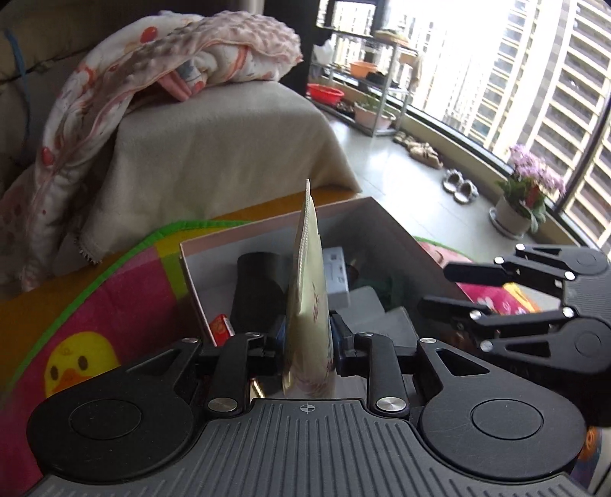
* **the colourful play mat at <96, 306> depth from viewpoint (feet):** 0.7
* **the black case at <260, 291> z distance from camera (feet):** 0.8
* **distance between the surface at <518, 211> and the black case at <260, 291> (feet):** 5.3
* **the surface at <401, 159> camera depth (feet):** 5.9
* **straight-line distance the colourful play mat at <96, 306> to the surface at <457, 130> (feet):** 7.5
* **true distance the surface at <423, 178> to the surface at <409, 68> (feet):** 2.9
